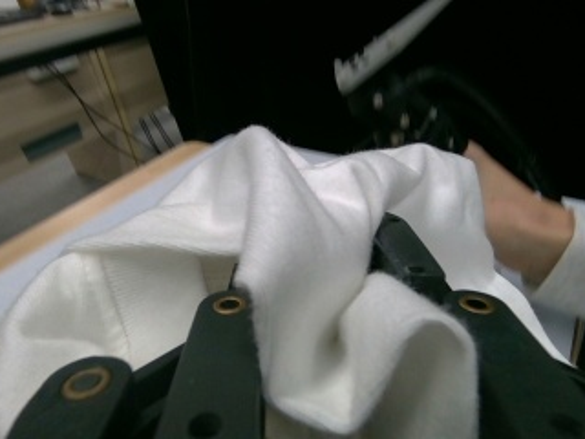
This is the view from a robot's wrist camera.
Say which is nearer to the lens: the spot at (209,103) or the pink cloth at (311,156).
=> pink cloth not visible
Locate a white cloth with one point.
=> (302,275)
